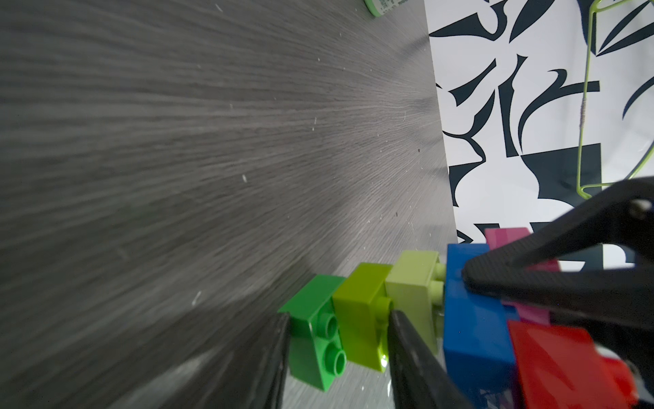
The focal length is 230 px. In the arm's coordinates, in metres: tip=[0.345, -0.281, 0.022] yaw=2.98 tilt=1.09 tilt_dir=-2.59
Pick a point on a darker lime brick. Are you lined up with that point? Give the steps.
Darker lime brick: at (361, 319)
Where the gripper would land, going straight down: (331, 326)
Gap right in the image ≈ -0.005 m, ignoring height (the point only appears right of the landing spot because of the viewpoint)
Gap up in the image ≈ 0.007 m
Image right, in the arm's axes = (cos(yaw), sin(yaw)) = (cos(2.98), sin(2.98)) = (-0.987, 0.161)
Image up, in the arm's axes = (-sin(yaw), cos(yaw)) = (-0.161, -0.987)
Move = gap right * image right + gap up * image up = -0.005 * (-0.987, 0.161) + 0.007 * (-0.161, -0.987) = (0.004, -0.008) m
New position = tip + move = (0.345, -0.281) + (0.004, -0.008) = (0.349, -0.289) m
Distance to move = sqrt(0.004^2 + (-0.008)^2) = 0.009 m
Lined up (within 0.02 m)? 0.009 < 0.02, so yes
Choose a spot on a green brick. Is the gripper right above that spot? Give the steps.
Green brick: at (315, 340)
Where the gripper would land, going straight down: (331, 326)
Gap right in the image ≈ -0.016 m
Gap up in the image ≈ 0.001 m
Image right, in the arm's axes = (cos(yaw), sin(yaw)) = (cos(2.98), sin(2.98)) = (-0.987, 0.161)
Image up, in the arm's axes = (-sin(yaw), cos(yaw)) = (-0.161, -0.987)
Move = gap right * image right + gap up * image up = -0.016 * (-0.987, 0.161) + 0.001 * (-0.161, -0.987) = (0.016, -0.004) m
New position = tip + move = (0.345, -0.281) + (0.016, -0.004) = (0.361, -0.285) m
Distance to move = sqrt(0.016^2 + (-0.004)^2) = 0.016 m
Lined up (within 0.02 m)? 0.016 < 0.02, so yes
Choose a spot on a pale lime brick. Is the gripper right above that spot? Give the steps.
Pale lime brick: at (414, 283)
Where the gripper would land, going straight down: (331, 326)
Gap right in the image ≈ 0.007 m
Gap up in the image ≈ 0.018 m
Image right, in the arm's axes = (cos(yaw), sin(yaw)) = (cos(2.98), sin(2.98)) = (-0.987, 0.161)
Image up, in the arm's axes = (-sin(yaw), cos(yaw)) = (-0.161, -0.987)
Move = gap right * image right + gap up * image up = 0.007 * (-0.987, 0.161) + 0.018 * (-0.161, -0.987) = (-0.010, -0.017) m
New position = tip + move = (0.345, -0.281) + (-0.010, -0.017) = (0.335, -0.298) m
Distance to move = sqrt((-0.010)^2 + (-0.017)^2) = 0.01972 m
Lined up (within 0.02 m)? 0.01972 < 0.02, so yes
